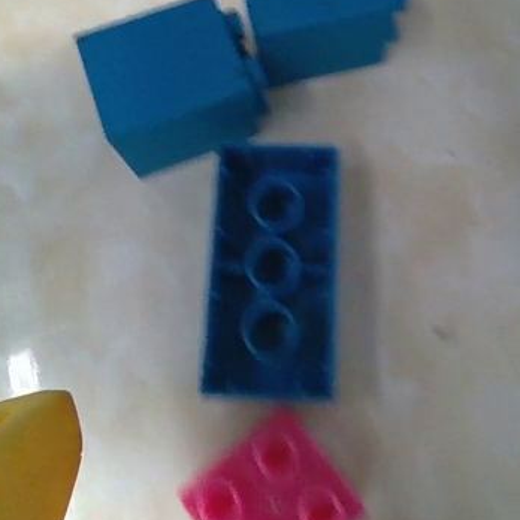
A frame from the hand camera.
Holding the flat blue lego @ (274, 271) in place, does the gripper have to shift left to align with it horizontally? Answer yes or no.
Yes
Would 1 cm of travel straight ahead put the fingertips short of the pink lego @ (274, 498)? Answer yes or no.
Yes
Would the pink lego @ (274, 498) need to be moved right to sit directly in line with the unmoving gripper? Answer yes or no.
Yes
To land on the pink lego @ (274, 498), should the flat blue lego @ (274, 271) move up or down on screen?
down
